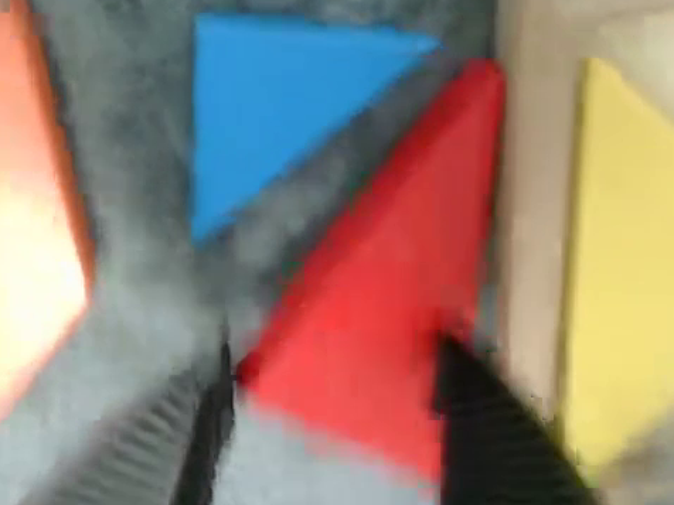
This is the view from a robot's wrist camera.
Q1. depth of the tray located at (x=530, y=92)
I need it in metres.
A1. around 0.113 metres

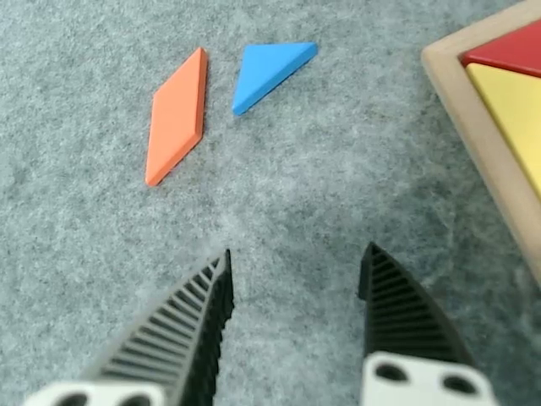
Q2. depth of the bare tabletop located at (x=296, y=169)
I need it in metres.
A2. around 0.175 metres

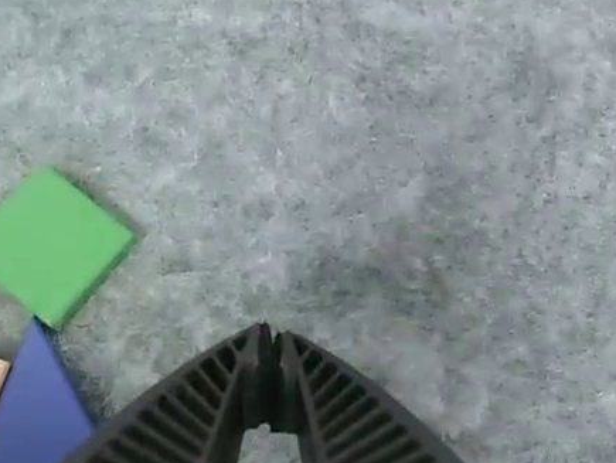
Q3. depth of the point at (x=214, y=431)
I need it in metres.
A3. around 0.097 metres

